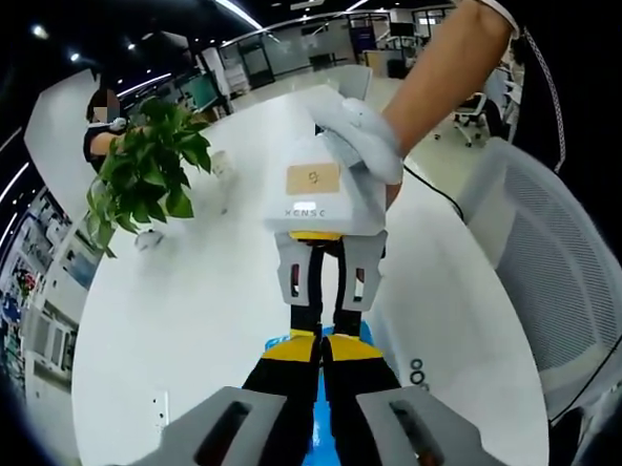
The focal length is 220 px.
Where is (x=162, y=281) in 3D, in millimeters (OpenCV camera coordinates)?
(-353, 114, 431)

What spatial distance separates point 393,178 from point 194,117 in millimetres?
528

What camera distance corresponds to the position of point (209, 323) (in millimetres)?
332

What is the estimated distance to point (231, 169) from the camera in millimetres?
645

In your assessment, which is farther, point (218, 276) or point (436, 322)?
point (218, 276)

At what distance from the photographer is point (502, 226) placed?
279mm

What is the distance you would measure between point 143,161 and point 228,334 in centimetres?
34.8

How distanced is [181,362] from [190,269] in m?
0.207

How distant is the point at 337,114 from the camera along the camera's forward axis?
0.316 feet

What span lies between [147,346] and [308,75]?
6.563m

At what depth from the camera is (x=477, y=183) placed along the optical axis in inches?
11.96

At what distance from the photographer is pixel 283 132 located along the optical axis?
2.617ft

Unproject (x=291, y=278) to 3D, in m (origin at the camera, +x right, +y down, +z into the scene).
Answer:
(-0.016, 0.037, 0.176)

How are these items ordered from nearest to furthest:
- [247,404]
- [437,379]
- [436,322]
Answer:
[247,404], [437,379], [436,322]

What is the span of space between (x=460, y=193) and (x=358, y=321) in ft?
1.111

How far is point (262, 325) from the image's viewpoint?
1.019ft

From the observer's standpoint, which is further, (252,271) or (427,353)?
(252,271)

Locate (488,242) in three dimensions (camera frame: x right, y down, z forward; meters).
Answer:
(0.325, 0.017, 0.313)

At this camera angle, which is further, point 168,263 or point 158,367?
point 168,263

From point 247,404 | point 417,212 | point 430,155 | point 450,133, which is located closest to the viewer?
point 247,404

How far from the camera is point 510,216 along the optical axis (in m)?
0.261

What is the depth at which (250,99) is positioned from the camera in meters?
4.373

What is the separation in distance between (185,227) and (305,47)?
646.4 cm
